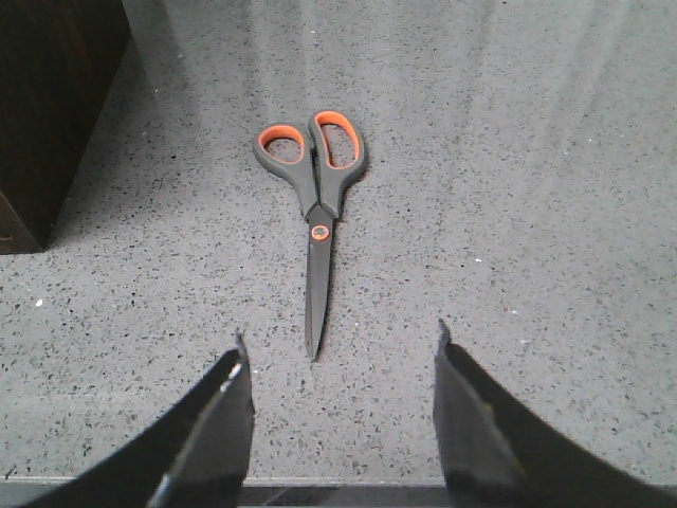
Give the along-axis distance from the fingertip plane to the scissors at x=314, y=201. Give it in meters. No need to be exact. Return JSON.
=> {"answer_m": 0.22}
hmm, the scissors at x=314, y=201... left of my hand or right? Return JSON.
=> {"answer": "left"}
